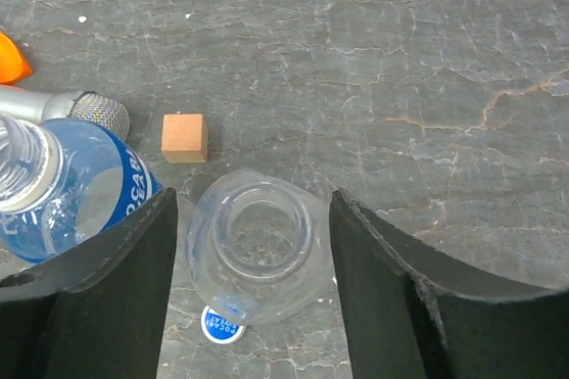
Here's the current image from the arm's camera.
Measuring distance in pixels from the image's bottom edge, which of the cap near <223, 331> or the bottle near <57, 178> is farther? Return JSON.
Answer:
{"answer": "the bottle"}
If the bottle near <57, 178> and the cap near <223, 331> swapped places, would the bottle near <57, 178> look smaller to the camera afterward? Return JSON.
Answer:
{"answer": "yes"}
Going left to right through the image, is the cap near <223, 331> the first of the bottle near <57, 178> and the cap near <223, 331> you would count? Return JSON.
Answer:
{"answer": "no"}
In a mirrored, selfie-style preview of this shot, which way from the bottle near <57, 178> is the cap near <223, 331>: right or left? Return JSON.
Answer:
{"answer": "left"}
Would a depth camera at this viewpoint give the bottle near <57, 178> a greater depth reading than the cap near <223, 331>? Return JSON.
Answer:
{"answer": "no"}
